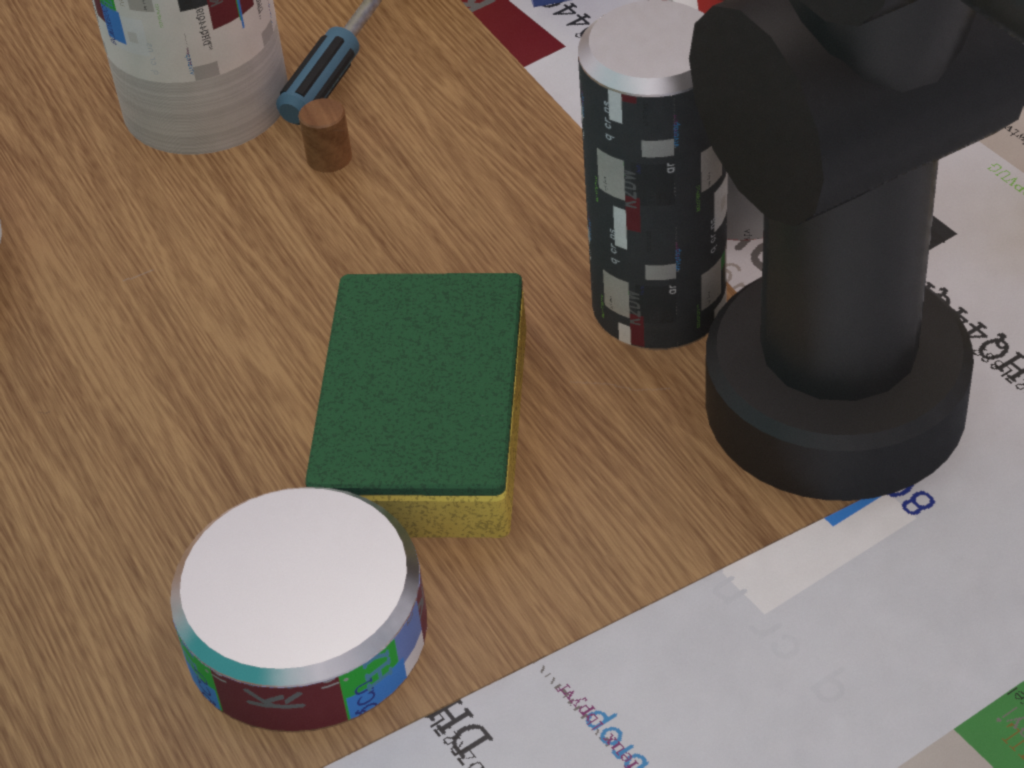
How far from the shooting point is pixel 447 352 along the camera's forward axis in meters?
0.769

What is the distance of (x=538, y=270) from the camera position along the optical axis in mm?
840

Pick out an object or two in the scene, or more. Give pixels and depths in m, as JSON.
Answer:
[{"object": "cylinder", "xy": [325, 135], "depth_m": 0.876}, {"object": "can", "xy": [300, 609], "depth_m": 0.685}]

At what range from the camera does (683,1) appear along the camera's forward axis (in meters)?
0.766

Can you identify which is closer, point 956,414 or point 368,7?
point 956,414

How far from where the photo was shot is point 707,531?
74.0cm

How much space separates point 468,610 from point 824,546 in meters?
0.129

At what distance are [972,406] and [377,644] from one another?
0.824 ft

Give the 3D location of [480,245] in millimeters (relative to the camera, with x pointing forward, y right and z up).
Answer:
(853, -13, 57)

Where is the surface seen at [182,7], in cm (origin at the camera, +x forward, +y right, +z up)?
(85.0, -13.6, 15.6)

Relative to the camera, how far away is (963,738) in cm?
67.5

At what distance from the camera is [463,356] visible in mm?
767

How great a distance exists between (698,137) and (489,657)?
0.197m

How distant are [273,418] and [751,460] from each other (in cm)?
18.6

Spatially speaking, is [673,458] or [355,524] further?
[673,458]

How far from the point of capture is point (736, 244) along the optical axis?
0.844 meters

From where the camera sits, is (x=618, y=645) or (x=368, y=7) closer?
(x=618, y=645)

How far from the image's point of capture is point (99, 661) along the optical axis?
2.360ft
